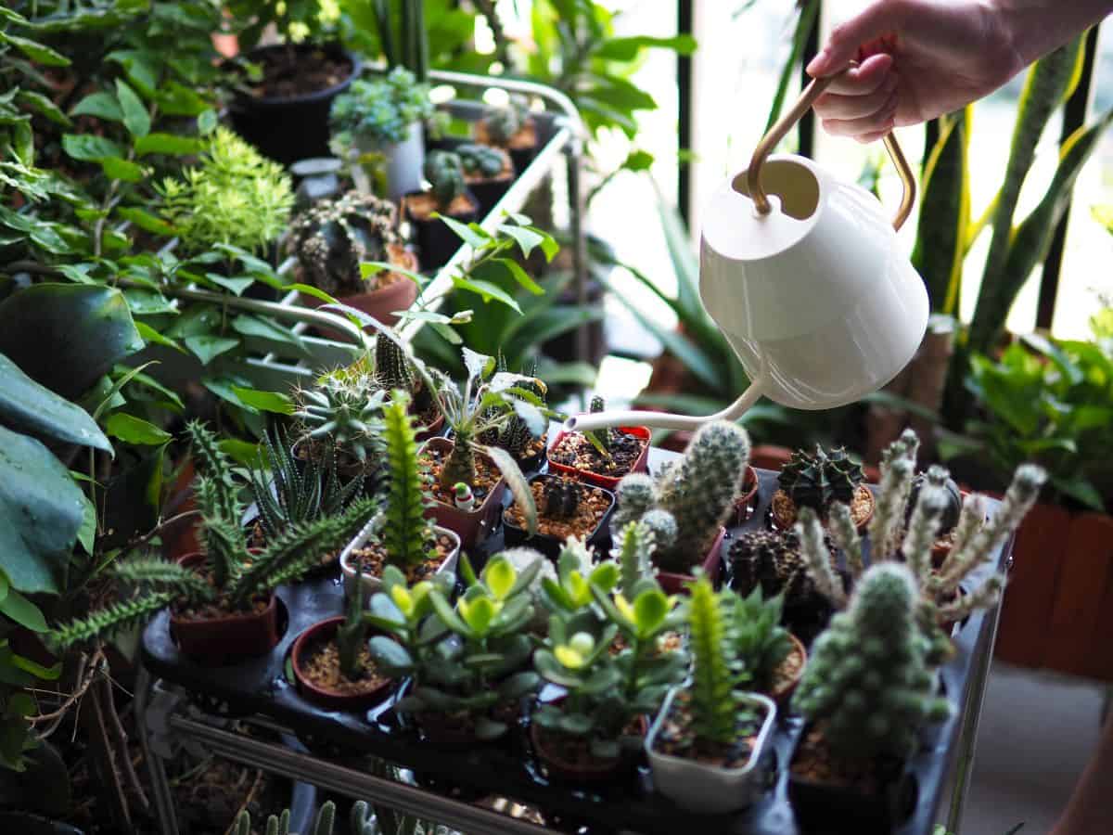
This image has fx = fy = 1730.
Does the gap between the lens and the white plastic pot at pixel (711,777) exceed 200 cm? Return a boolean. false
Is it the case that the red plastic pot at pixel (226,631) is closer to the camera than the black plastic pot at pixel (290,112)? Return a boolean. true
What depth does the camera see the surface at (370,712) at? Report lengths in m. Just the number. 1.044
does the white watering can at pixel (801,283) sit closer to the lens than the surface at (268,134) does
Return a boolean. true
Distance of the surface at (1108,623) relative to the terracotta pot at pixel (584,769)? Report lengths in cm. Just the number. 105.0
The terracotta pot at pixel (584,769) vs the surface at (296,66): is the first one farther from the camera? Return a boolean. false
